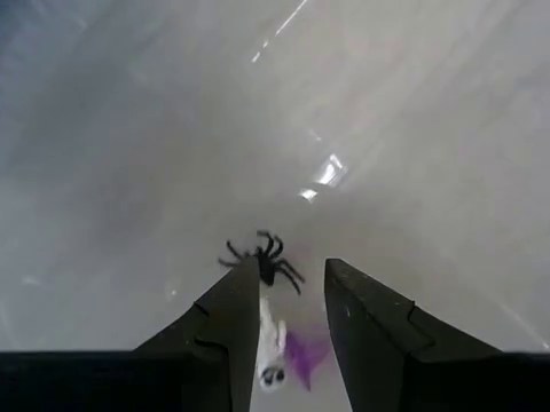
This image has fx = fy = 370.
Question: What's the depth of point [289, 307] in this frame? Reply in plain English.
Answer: 148 millimeters, roughly.

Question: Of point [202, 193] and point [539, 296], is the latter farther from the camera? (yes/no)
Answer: yes

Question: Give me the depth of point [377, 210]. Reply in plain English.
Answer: Roughly 149 millimeters from the viewpoint.

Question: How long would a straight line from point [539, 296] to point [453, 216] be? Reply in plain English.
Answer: The distance is about 54 millimeters.

